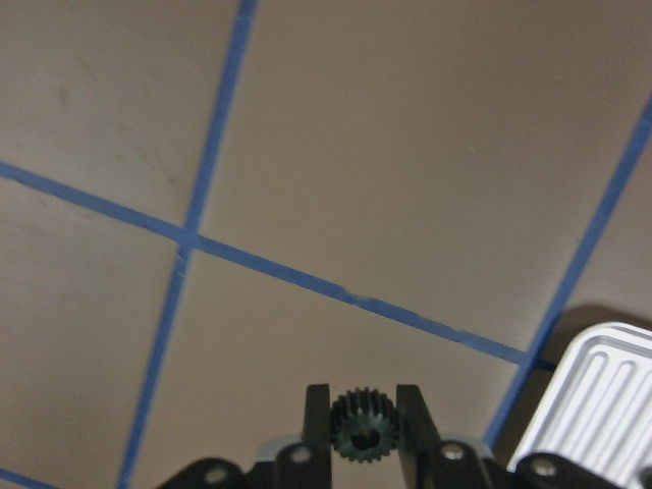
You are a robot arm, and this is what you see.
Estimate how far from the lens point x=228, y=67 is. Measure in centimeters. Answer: 27.9cm
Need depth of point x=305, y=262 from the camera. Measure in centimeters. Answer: 31.0cm
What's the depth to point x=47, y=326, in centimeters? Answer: 33.5cm
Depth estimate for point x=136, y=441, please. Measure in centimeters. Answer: 35.8cm
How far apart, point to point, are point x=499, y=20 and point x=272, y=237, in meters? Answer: 0.183m
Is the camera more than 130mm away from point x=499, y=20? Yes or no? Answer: Yes
